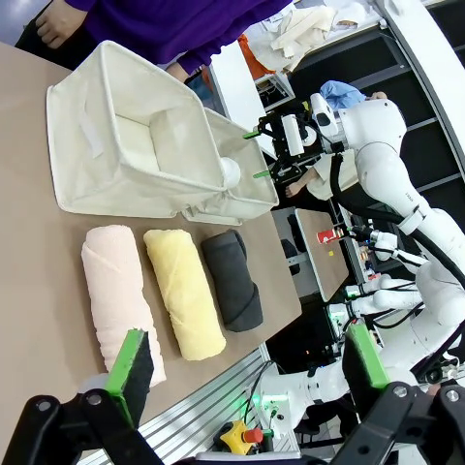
How broad is the grey towel at (223, 249) (m)? 0.072
is the yellow towel at (171, 251) over 0.18 m wide
True or false? false
Checking: how far is the yellow towel at (171, 251) from my camera right now (m)? 0.550
If you measured straight from the yellow towel at (171, 251) to the pale pink towel at (120, 309) with a ruler, what would you get (m)? 0.160
What is the maximum extent of the grey towel at (223, 249) (m)? 0.202
